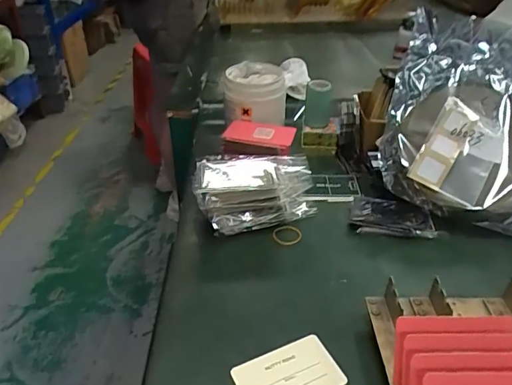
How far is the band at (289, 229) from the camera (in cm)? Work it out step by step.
Endpoints: (272, 235), (302, 235)
Real size ≈ 3.5 cm
Size in the image = 302 - 272 = 30 px
Focal length ≈ 450 px
Depth = focal length · real size / size in the image = 450 · 3.5 / 30 = 52.5 cm
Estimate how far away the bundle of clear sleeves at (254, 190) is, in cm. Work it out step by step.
Endpoints: (192, 185), (312, 185)
Real size ≈ 14.8 cm
Size in the image = 312 - 192 = 120 px
Depth = focal length · real size / size in the image = 450 · 14.8 / 120 = 55.5 cm
